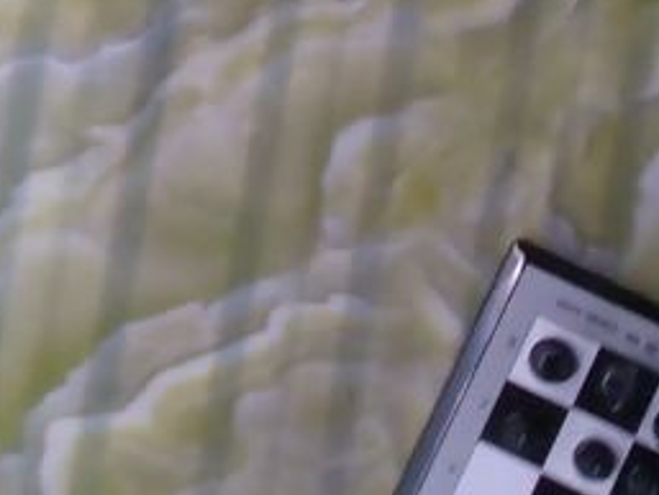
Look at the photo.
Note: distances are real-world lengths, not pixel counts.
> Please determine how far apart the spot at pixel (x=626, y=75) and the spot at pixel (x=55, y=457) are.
Somewhere around 9.0 in.
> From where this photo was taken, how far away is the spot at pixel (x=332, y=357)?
Approximately 15.3 in.
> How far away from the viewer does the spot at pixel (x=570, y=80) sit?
Maybe 14.9 in.
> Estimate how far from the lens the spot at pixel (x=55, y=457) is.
15.7 in from the camera.
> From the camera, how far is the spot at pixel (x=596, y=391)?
Maybe 14.2 in.
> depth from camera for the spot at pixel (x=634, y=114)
14.8 in, roughly.
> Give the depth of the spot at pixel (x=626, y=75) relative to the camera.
Around 14.8 in.
